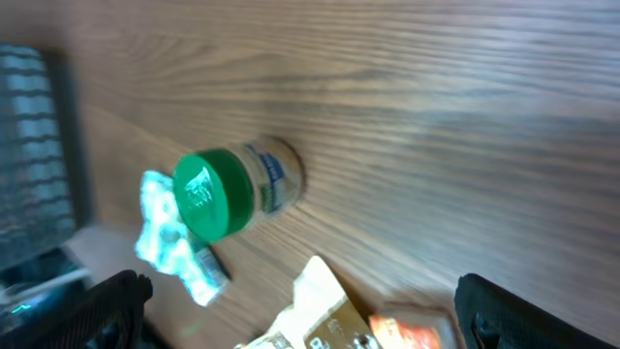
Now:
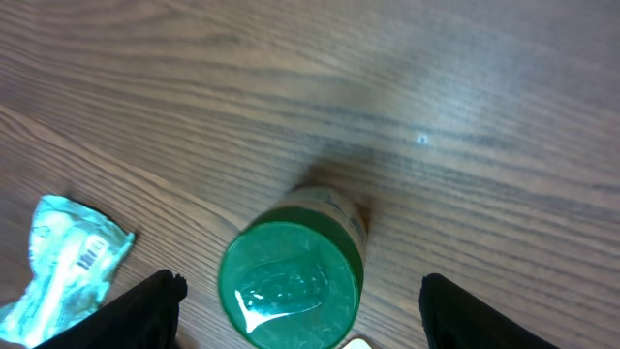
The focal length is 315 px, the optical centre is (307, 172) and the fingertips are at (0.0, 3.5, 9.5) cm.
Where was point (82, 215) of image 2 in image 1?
[164, 182]
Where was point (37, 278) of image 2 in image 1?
[146, 221]
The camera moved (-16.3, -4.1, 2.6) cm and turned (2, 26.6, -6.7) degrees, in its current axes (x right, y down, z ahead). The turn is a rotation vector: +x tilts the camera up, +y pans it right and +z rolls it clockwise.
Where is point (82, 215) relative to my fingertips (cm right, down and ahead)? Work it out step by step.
Same point in image 1: (164, 182)
Lens distortion: small
Corrected for the turn = (164, 182) rotated by (-2, -26.6, 6.7) degrees = (-83, 165)
Disparity in x = -83 - 82 = -165 px
Pixels from centre = -83 - 307 = -390 px
Depth = (focal length * move right - pixels from centre * move ahead) / disparity = (315 * (-16.3) - (-390) * 2.6) / (-165) = (-5134.5 - (-1014)) / (-165) = -4120.5 / (-165) = 25.0 cm
Right of the camera ≈ -18.0 cm
Down from the camera ≈ 3.5 cm
Offset = (right, down, depth) - fingertips = (-18.0, 3.5, 25.0) - (0.0, 3.5, 9.5) = (-18.0, 0.0, 15.5) cm
Between the fingers? no
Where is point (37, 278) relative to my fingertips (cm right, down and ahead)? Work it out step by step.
Same point in image 1: (146, 221)
Lens distortion: small
Corrected for the turn = (146, 221) rotated by (-2, -26.6, 6.7) degrees = (-133, 220)
Disparity in x = -133 - 37 = -170 px
Pixels from centre = -133 - 307 = -440 px
Depth = (focal length * move right - pixels from centre * move ahead) / disparity = (315 * (-16.3) - (-440) * 2.6) / (-170) = (-5134.5 - (-1144)) / (-170) = -3990.5 / (-170) = 23.5 cm
Right of the camera ≈ -20.4 cm
Down from the camera ≈ 8.0 cm
Offset = (right, down, depth) - fingertips = (-20.4, 8.0, 23.5) - (0.0, 3.5, 9.5) = (-20.4, 4.5, 14.0) cm
Between the fingers? no
